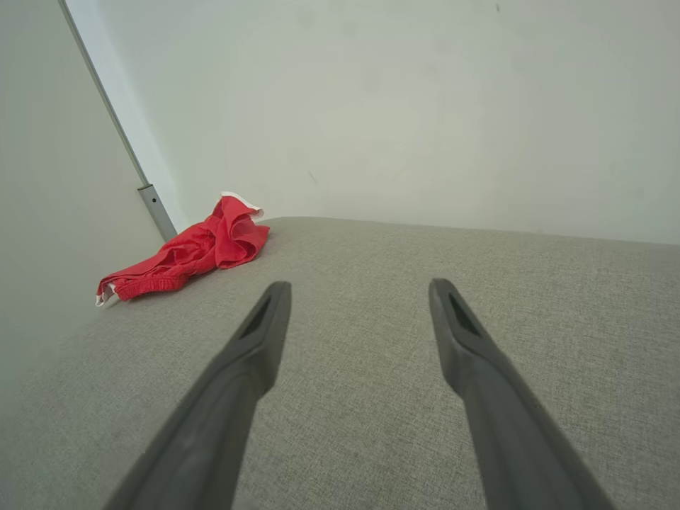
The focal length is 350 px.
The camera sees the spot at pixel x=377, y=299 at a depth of 0.311 m.
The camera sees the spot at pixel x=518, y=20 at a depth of 0.407 m.
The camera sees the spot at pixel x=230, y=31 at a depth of 0.695 m.
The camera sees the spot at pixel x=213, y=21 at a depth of 0.708 m.
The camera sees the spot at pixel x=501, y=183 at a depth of 0.509 m.
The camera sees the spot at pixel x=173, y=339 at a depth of 0.349 m.
